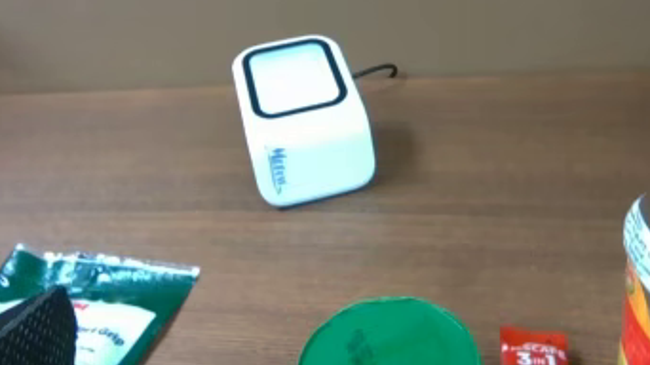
Q: Which horizontal direction does the pale green packet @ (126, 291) take toward the white scanner in this image, right or left?
A: Right
Q: Would the robot find the white scanner narrow enough for its fingers, which open to 7 cm? True or false?
A: False
Q: Direction in the image for moving the white scanner to the pale green packet? Answer up or down.
A: Down
